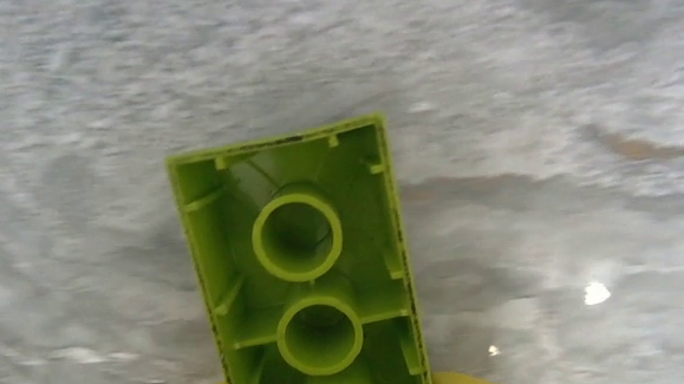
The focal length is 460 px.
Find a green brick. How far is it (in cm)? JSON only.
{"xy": [292, 219], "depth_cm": 8.6}
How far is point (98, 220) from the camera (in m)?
0.089
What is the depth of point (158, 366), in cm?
9.6
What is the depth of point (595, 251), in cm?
9.3
